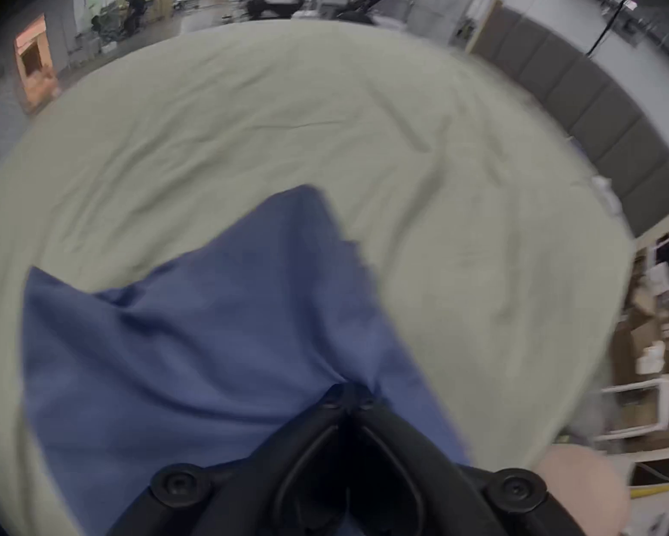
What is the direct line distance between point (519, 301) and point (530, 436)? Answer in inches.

Just about 4.4 inches.

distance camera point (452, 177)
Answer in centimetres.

About 20.9 centimetres from the camera.

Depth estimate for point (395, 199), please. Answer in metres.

Approximately 0.180 metres.

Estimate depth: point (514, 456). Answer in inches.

Point (514, 456) sits about 4.2 inches away.

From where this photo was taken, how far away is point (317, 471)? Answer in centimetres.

Depth: 7.1 centimetres.

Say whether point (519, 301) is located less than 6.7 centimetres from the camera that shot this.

no

